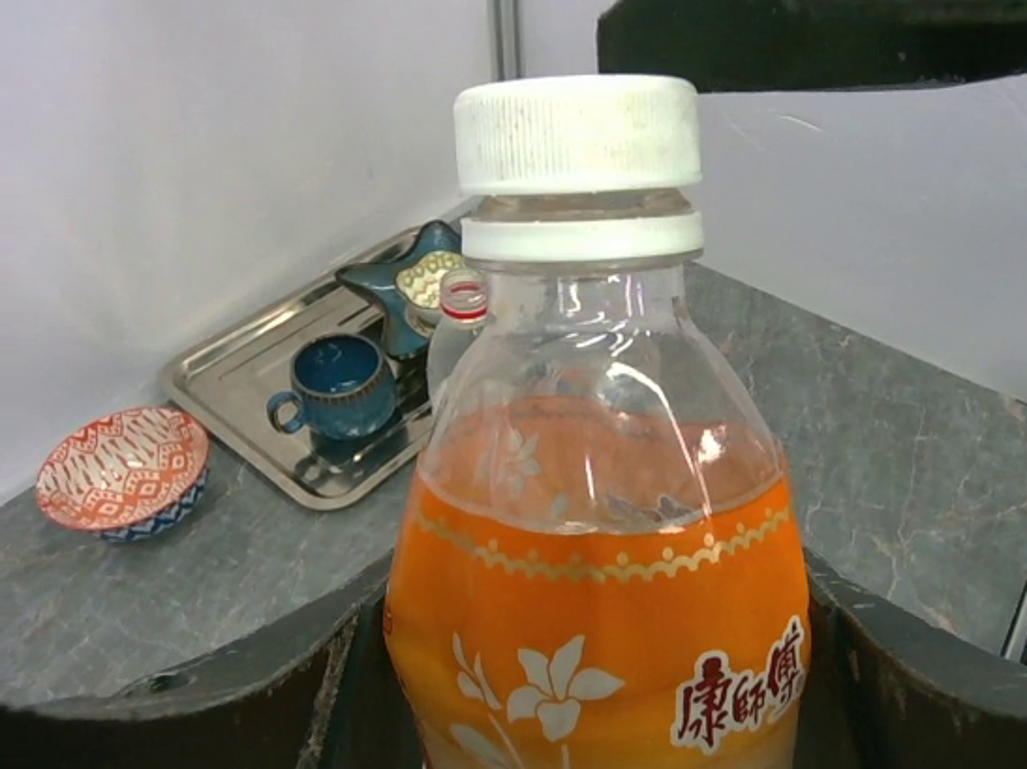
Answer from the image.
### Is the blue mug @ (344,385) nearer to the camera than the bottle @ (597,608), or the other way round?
the bottle

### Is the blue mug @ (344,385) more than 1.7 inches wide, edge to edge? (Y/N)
Y

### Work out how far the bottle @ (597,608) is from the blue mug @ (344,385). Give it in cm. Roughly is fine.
62 centimeters

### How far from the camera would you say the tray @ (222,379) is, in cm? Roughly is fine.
68 centimeters

